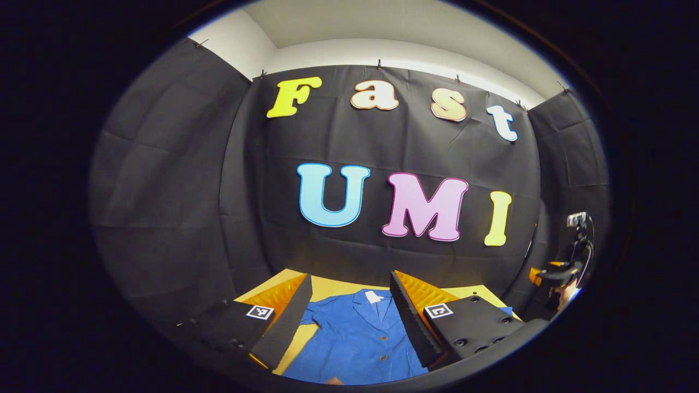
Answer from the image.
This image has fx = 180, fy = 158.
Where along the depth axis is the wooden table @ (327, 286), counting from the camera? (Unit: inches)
about 30.9 inches
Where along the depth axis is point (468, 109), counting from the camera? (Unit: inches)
about 26.2 inches
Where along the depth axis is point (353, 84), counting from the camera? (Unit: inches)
about 30.1 inches
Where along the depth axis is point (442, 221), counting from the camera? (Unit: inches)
about 27.8 inches
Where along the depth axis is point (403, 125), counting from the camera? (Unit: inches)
about 28.6 inches
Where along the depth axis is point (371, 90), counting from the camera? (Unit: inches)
about 29.7 inches
